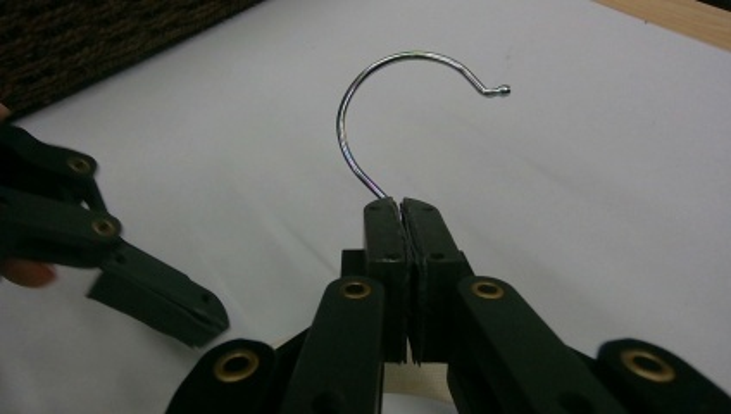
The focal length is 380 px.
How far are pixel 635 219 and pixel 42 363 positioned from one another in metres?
0.264

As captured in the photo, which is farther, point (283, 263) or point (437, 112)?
point (437, 112)

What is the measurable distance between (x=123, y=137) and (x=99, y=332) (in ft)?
0.378

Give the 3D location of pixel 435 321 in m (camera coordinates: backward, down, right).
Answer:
(-0.075, 0.023, 0.014)

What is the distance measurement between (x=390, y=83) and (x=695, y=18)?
25.3 centimetres

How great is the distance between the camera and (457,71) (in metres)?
0.239

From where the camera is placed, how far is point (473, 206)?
0.183 metres

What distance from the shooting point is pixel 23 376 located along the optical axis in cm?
14.7

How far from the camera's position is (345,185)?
193 millimetres

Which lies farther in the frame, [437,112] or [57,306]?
[437,112]

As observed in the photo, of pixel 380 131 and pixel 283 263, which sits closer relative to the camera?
pixel 283 263

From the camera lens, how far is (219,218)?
0.185 metres

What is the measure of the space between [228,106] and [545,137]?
186mm

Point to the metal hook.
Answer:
[361, 80]

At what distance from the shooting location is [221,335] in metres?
0.153

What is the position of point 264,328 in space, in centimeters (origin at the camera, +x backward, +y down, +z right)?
(-15.4, 5.0, -4.1)

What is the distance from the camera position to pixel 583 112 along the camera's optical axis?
214mm

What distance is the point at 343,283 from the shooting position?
69mm
